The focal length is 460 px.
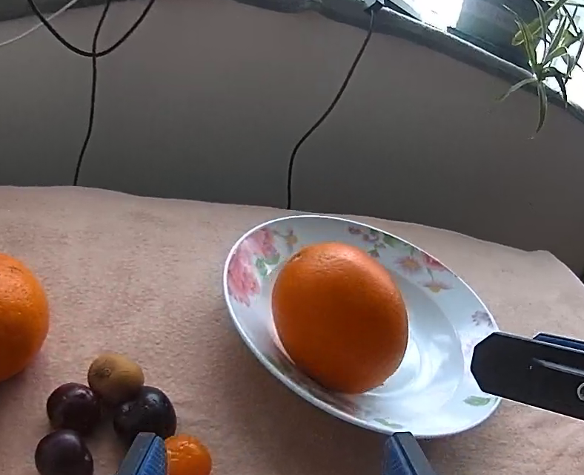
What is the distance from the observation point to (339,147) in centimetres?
52.8

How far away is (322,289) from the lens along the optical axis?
203 mm

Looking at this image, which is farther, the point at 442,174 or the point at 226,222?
the point at 442,174

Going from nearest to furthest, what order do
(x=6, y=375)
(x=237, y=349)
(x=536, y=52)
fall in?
(x=6, y=375) < (x=237, y=349) < (x=536, y=52)

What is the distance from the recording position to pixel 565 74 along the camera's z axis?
0.418 meters

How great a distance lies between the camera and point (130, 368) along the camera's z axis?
185 mm

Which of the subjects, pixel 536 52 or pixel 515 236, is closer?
pixel 536 52

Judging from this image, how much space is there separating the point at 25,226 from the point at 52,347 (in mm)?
113

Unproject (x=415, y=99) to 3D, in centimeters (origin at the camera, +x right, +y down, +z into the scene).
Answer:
(14.7, -17.0, 52.1)

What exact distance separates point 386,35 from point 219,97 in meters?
0.196

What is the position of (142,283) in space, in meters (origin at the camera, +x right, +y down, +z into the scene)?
(-0.090, 0.026, 0.263)

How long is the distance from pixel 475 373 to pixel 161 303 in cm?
18.1

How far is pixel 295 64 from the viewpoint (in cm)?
46.3

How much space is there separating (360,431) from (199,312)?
4.40 inches

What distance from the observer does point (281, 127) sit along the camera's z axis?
1.624 feet

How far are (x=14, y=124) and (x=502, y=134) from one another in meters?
0.603

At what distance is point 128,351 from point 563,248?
0.810 meters

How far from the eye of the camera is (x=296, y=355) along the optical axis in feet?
0.696

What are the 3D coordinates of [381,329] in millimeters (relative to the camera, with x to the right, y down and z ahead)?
(41, 41, 202)

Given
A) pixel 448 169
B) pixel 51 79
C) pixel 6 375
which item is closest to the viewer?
pixel 6 375

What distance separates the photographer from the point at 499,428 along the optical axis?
0.801ft

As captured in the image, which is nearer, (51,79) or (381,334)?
(381,334)

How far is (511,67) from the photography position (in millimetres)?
528
